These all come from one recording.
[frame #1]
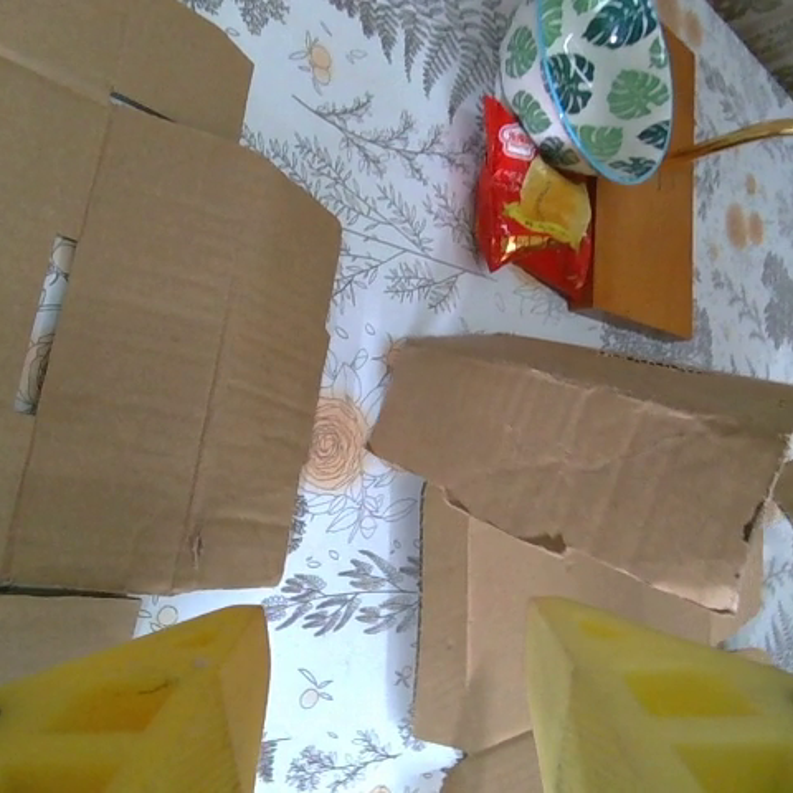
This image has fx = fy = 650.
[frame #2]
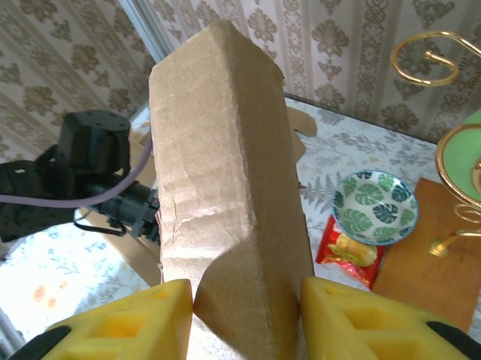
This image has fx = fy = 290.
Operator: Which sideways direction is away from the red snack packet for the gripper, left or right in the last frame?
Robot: left
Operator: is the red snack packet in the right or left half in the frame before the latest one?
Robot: right
